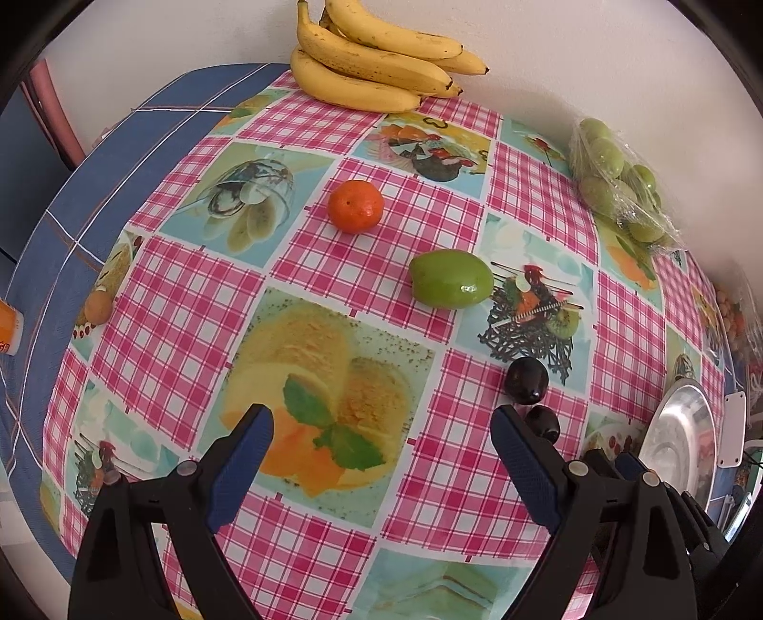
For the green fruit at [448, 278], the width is 35 millimeters.
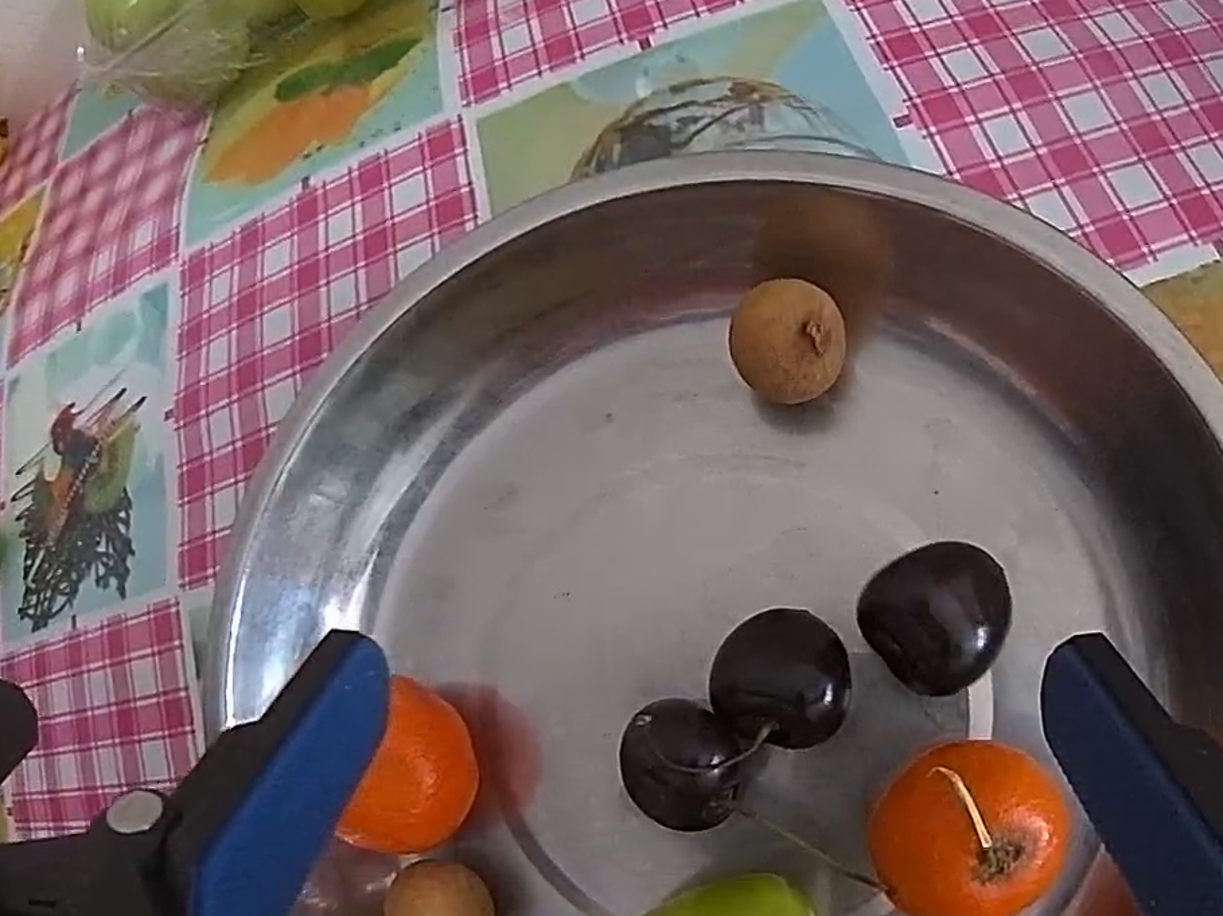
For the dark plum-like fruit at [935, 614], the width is 29 millimeters.
